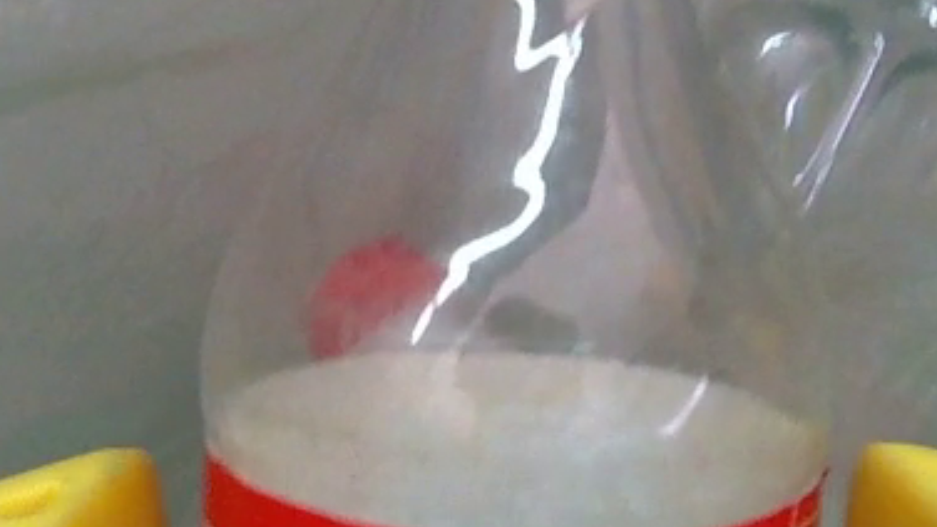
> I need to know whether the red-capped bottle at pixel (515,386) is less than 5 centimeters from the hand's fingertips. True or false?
True
